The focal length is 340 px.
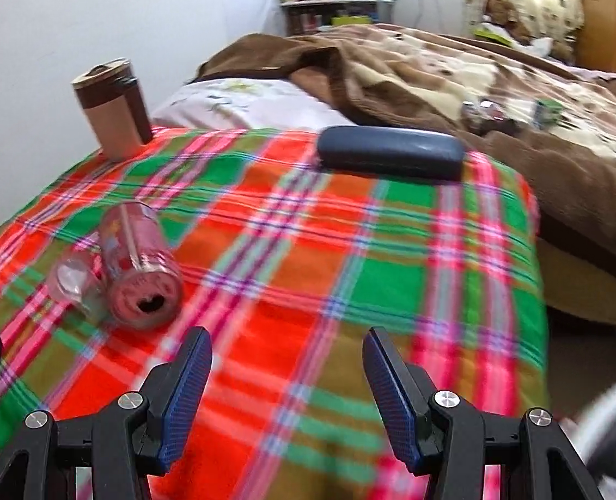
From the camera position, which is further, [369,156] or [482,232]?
[369,156]

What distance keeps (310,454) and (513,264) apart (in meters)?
0.182

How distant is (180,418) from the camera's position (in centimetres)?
7.6

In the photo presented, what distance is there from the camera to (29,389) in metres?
0.153

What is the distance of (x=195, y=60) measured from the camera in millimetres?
1441

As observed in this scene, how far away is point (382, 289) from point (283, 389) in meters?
0.085

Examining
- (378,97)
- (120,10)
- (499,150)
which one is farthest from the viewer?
(120,10)

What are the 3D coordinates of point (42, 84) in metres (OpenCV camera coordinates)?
(-0.933, -0.602, 0.808)

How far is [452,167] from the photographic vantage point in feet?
0.921

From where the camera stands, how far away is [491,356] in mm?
156

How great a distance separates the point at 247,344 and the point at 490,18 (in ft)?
8.442

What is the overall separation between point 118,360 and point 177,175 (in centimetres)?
22.4

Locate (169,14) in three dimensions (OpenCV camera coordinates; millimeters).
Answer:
(-628, -1115, 1191)

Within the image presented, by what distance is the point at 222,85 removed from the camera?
70.8 centimetres

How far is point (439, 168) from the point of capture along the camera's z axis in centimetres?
28.3

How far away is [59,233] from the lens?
27.8 cm

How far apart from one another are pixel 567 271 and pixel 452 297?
1.319ft

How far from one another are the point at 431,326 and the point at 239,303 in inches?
4.50

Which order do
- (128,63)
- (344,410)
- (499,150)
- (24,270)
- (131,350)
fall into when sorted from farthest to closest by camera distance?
1. (499,150)
2. (128,63)
3. (24,270)
4. (131,350)
5. (344,410)

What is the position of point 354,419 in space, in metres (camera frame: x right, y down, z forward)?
(0.023, 0.079, 0.142)

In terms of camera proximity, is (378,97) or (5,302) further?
(378,97)

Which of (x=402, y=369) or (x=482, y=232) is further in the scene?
(x=482, y=232)

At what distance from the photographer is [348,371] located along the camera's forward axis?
0.162 metres
